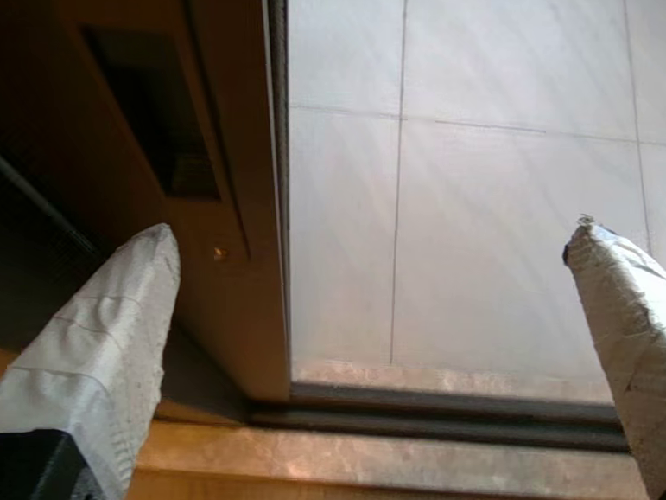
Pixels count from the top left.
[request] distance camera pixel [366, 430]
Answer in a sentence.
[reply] I'd estimate 3.7 ft.
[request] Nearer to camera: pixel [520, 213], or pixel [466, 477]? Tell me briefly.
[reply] Going with pixel [466, 477].
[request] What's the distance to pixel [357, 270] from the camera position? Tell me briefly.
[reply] Roughly 4.1 ft from the viewpoint.
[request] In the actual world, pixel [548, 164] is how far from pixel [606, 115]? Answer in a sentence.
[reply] I get 0.7 ft.
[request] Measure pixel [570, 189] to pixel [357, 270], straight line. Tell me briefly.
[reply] About 1.8 ft, straight-line.
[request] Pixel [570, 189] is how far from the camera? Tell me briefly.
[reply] 4.5 ft or so.
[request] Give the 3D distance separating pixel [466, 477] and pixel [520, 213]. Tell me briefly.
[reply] Just about 2.0 ft.
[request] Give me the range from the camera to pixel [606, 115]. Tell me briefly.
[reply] Approximately 4.7 ft.
